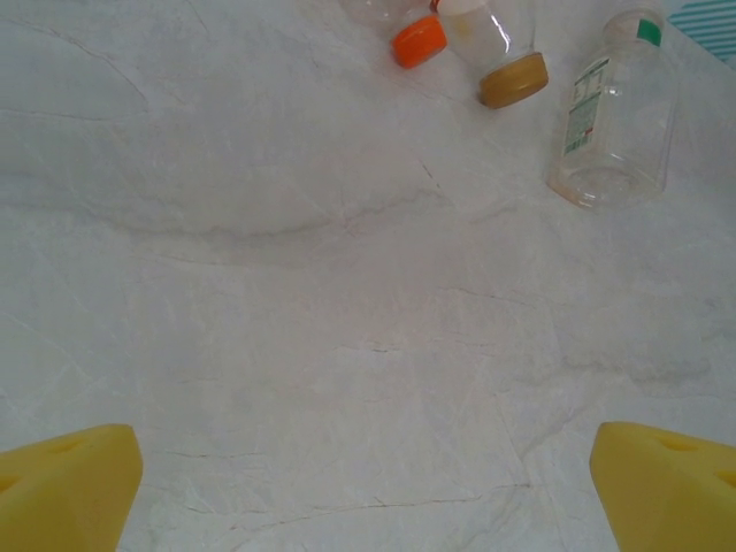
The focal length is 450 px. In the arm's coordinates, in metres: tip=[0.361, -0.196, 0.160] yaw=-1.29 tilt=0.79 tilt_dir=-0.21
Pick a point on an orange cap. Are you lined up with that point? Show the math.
Orange cap: at (422, 39)
Going straight down, the gripper lands at: (241, 410)
Offset right in the image ≈ 0.087 m
Offset up in the image ≈ 0.206 m
Image right, in the arm's axes = (cos(yaw), sin(yaw)) = (cos(-1.29), sin(-1.29)) = (0.277, -0.961)
Image up, in the arm's axes = (-sin(yaw), cos(yaw)) = (0.961, 0.277)
Move = offset right * image right + offset up * image up = 0.087 * (0.277, -0.961) + 0.206 * (0.961, 0.277) = (0.222, -0.027) m
Goal = tip + move = (0.361, -0.196) + (0.222, -0.027) = (0.583, -0.223) m
Length of the move = sqrt(0.222^2 + (-0.027)^2) = 0.224 m
Lined up (within 0.02 m)? 0.224 >= 0.02, so no
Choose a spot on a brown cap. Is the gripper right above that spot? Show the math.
Brown cap: at (520, 79)
Going straight down, the gripper lands at: (241, 410)
Offset right in the image ≈ 0.148 m
Offset up in the image ≈ 0.189 m
Image right, in the arm's axes = (cos(yaw), sin(yaw)) = (cos(-1.29), sin(-1.29)) = (0.277, -0.961)
Image up, in the arm's axes = (-sin(yaw), cos(yaw)) = (0.961, 0.277)
Move = offset right * image right + offset up * image up = 0.148 * (0.277, -0.961) + 0.189 * (0.961, 0.277) = (0.223, -0.090) m
Goal = tip + move = (0.361, -0.196) + (0.223, -0.090) = (0.584, -0.286) m
Length of the move = sqrt(0.223^2 + (-0.090)^2) = 0.240 m
Lined up (within 0.02 m)? 0.240 >= 0.02, so no
